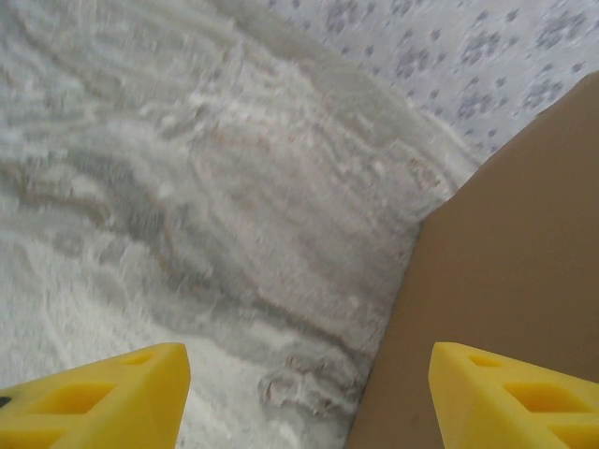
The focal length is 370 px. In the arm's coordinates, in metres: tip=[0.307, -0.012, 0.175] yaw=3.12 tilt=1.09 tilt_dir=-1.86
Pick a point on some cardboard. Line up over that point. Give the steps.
Cardboard: at (502, 278)
Where the gripper would land: (180, 418)
Offset right in the image ≈ 0.130 m
Offset up in the image ≈ 0.063 m
Image right, in the arm's axes = (cos(yaw), sin(yaw)) = (cos(3.12), sin(3.12)) = (-1.000, 0.022)
Image up, in the arm's axes = (-sin(yaw), cos(yaw)) = (-0.022, -1.000)
Move = offset right × image right + offset up × image up = 0.130 × (-1.000, 0.022) + 0.063 × (-0.022, -1.000) = (-0.131, -0.060) m
Goal = tip + move = (0.307, -0.012) + (-0.131, -0.060) = (0.176, -0.072) m
Distance to move = √((-0.131)² + (-0.060)²) = 0.144 m
Lined up before moving (within 0.02 m)? 0.144 ≥ 0.02, so no
